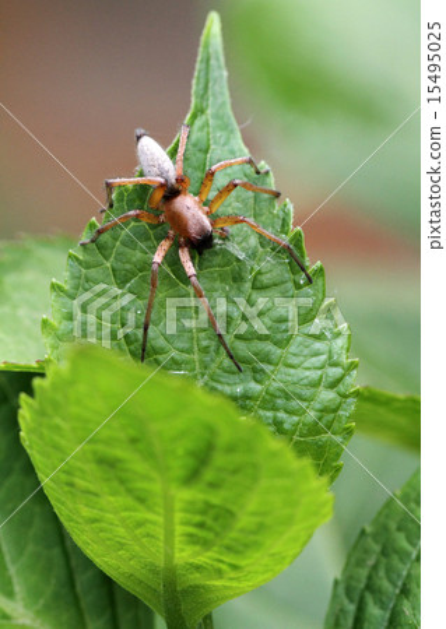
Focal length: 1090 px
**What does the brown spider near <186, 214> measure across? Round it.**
I'd estimate 2 centimetres.

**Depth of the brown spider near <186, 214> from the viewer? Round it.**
I'd estimate 11 centimetres.

